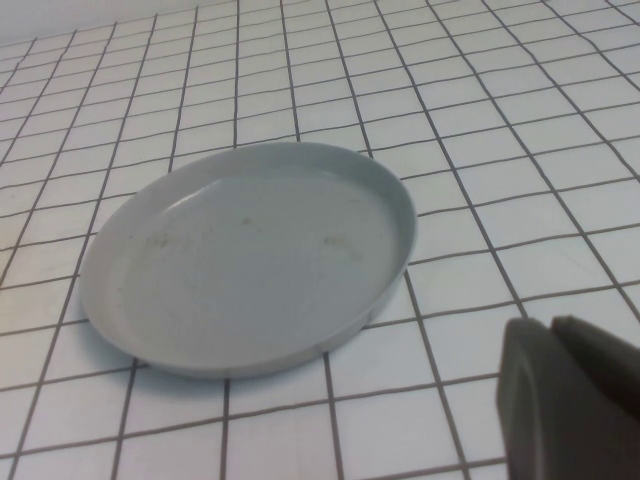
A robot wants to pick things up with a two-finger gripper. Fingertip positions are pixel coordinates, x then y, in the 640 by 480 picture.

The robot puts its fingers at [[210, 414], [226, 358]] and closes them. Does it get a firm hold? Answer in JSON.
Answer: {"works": true}

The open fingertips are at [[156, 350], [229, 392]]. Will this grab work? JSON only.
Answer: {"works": false, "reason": "too_narrow"}

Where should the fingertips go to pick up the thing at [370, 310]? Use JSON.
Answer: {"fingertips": [[85, 388], [173, 316]]}

